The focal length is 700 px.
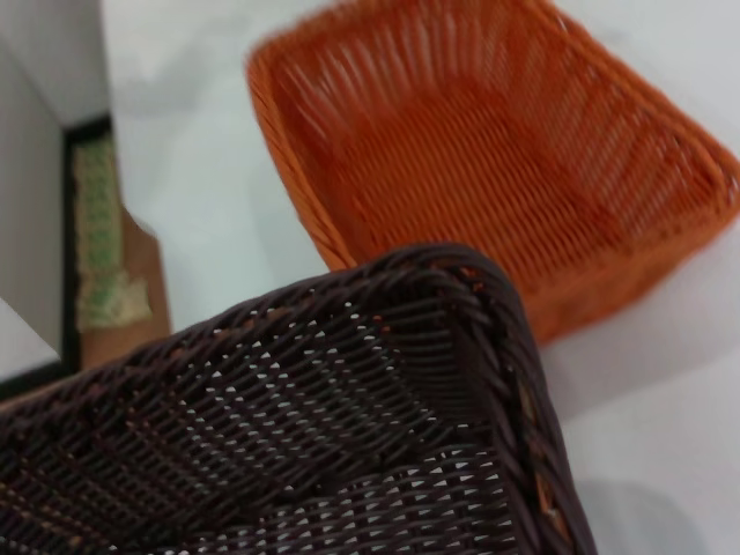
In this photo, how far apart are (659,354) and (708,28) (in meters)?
0.30

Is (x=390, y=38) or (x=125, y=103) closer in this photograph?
(x=390, y=38)

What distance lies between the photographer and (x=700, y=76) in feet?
1.69

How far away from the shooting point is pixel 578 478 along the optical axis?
1.152 ft

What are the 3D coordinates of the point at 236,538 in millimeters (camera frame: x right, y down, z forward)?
(-68, 124, 338)

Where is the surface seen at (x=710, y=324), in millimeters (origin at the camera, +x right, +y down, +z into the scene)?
(184, 25, 391)

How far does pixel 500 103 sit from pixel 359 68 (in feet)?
0.34

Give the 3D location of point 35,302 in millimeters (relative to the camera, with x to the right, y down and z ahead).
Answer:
(-678, 46, 1400)

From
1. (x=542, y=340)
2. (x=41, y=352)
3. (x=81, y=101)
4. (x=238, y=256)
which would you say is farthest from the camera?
(x=81, y=101)

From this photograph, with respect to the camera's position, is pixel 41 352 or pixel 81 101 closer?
pixel 41 352

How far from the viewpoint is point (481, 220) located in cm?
45.0

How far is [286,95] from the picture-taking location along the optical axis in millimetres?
485

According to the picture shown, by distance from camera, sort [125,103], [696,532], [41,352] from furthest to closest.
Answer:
[41,352] → [125,103] → [696,532]

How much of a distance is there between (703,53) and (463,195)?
226mm

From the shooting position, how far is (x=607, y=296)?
1.174ft

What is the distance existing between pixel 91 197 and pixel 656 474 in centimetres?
168.2

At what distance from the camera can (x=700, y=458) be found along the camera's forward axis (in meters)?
0.34

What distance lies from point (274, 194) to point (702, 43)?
1.129 feet

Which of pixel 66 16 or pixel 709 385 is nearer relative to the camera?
pixel 709 385

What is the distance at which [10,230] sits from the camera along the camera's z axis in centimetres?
138.5

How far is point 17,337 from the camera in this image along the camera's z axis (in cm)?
135.6

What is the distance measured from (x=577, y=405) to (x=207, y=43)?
1.660 feet

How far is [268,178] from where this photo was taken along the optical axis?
54.2cm
